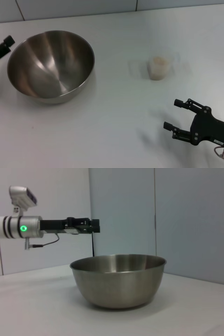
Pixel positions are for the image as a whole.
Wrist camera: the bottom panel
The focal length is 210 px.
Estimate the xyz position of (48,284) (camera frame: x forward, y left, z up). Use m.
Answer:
(0.646, 0.201, -0.098)

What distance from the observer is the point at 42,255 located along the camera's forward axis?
34.36 inches

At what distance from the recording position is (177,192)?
0.64 metres

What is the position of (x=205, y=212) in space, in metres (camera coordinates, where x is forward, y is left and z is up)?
(0.583, -0.248, 0.109)

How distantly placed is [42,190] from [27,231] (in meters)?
0.37

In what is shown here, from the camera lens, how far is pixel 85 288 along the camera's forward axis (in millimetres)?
425

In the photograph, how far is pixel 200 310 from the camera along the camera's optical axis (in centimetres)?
42.4

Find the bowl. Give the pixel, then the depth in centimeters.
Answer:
(119, 280), 39.1 centimeters

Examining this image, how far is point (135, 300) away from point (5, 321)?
24.9 centimetres

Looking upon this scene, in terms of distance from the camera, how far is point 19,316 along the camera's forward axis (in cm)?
42.6

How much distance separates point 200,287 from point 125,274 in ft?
0.92

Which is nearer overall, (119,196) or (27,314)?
(27,314)

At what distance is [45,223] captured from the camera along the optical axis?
53.0 centimetres

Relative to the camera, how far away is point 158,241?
721 millimetres

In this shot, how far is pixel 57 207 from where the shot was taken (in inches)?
34.86

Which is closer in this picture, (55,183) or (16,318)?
(16,318)

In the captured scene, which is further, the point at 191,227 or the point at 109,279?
the point at 191,227

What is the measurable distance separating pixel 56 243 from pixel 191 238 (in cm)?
54.5
